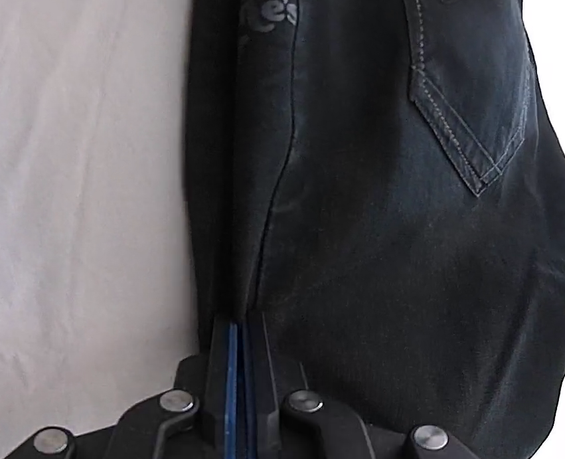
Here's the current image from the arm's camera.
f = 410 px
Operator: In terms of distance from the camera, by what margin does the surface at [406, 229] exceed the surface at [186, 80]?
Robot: about 3.0 centimeters
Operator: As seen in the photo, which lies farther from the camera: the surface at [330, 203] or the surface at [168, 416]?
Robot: the surface at [330, 203]
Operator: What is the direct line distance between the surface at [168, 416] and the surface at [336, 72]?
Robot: about 12.9 centimeters
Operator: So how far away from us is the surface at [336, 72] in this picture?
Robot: about 14.7 centimeters
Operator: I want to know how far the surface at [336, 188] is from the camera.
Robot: about 14.2 centimeters
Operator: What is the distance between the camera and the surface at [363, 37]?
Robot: about 15.3 centimeters
